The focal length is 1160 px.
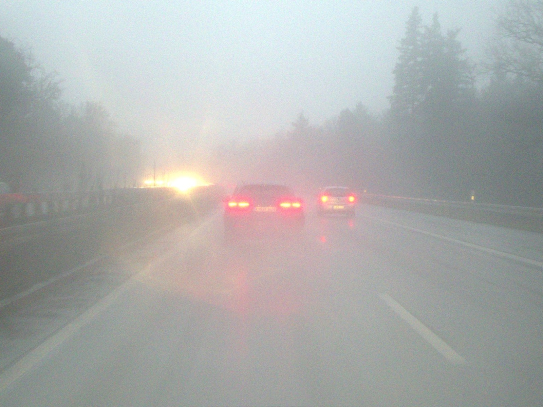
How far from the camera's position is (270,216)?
25.3 m

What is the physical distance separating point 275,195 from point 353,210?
88.6 feet

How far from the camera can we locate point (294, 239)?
25.2m

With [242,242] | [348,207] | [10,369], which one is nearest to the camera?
[10,369]

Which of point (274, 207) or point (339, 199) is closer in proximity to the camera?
point (274, 207)

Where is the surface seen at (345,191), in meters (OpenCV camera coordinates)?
(3.33, -0.53, 52.20)

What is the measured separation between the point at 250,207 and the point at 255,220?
0.34 metres

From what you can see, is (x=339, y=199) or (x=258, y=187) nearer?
(x=258, y=187)

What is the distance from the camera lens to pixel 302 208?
83.1ft

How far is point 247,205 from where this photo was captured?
25324mm

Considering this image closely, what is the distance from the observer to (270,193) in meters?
25.4

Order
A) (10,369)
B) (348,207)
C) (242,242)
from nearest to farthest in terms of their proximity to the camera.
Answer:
1. (10,369)
2. (242,242)
3. (348,207)

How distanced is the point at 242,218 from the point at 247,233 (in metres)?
0.33

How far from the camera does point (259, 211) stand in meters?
25.3

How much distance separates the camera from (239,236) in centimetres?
2527

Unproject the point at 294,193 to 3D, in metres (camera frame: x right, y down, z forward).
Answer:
(0.49, -0.22, 25.37)

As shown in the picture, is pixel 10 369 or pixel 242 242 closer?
pixel 10 369

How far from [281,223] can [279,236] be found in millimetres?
301

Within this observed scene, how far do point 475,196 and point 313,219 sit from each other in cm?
2908

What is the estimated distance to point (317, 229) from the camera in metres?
25.5

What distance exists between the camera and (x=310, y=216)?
83.0 feet

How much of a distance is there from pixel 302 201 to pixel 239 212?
139 centimetres

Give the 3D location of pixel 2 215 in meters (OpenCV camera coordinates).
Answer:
(-4.27, 0.20, 18.49)
